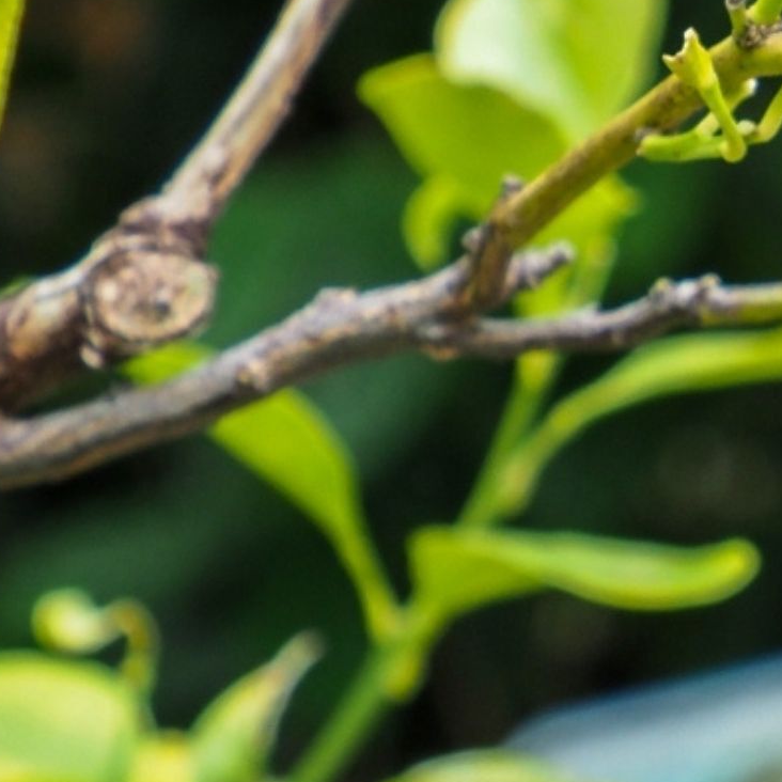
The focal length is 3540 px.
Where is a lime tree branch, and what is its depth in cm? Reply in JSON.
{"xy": [462, 339], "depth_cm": 38.8}
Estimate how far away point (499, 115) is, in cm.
48.0
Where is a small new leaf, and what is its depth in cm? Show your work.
Pixel: (295, 471)
Opposite edges: (180, 345), (395, 608)
Size in the image = √((395 − 180)² + (608 − 345)²) = 340 px
Physical size ≈ 5.0 cm
Depth = focal length × physical size ÷ size in the image = 3540 × 5.0 ÷ 340 = 52.1 cm
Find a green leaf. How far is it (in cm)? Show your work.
Pixel: (571, 572)
Opposite edges: (408, 563), (754, 572)
Size in the image = √((754 − 408)² + (572 − 563)²) = 346 px
Physical size ≈ 5.1 cm
Depth = focal length × physical size ÷ size in the image = 3540 × 5.1 ÷ 346 = 52.2 cm
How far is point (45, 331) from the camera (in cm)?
39.8
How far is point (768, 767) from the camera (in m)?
0.722
